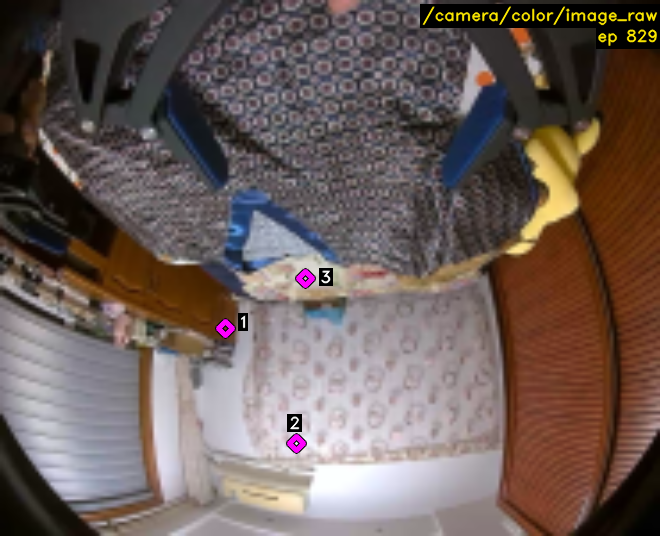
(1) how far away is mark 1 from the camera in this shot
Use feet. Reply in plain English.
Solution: Seen from the camera, mark 1 lies at a depth of 6.7 feet.
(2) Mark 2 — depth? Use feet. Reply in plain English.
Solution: Mark 2 has a depth from the camera of 5.6 feet.
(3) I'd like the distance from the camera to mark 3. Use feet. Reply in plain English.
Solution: From the look of it, mark 3 is 4.2 feet from the camera.
